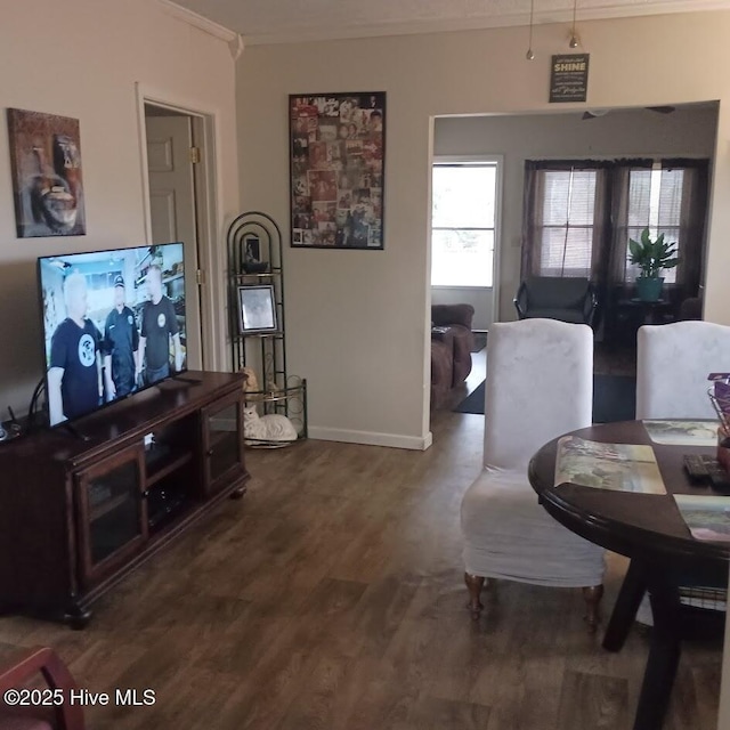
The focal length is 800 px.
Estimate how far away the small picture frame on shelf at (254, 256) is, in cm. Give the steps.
Opposite edges: (255, 234), (255, 273)
Physical size across the view ≈ 23.7 cm
Size in the image = 273 − 234 = 39 px
Distance = focal length × physical size / size in the image = 800 × 23.7 / 39 = 486.2 cm
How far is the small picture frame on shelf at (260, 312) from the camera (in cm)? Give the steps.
Opposite edges: (257, 285), (257, 333)
Physical size across the view ≈ 29.5 cm
Size in the image = 333 − 285 = 48 px
Distance = focal length × physical size / size in the image = 800 × 29.5 / 48 = 491.7 cm
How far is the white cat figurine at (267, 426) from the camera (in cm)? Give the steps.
Opposite edges: (243, 431), (297, 432)
Physical size across the view ≈ 32.6 cm
Size in the image = √((297 − 243)² + (432 − 431)²) = 54 px
Distance = focal length × physical size / size in the image = 800 × 32.6 / 54 = 483.0 cm
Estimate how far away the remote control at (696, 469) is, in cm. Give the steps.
Opposite edges: (696, 454), (696, 484)
Physical size across the view ≈ 8.5 cm
Size in the image = 484 − 454 = 30 px
Distance = focal length × physical size / size in the image = 800 × 8.5 / 30 = 226.7 cm
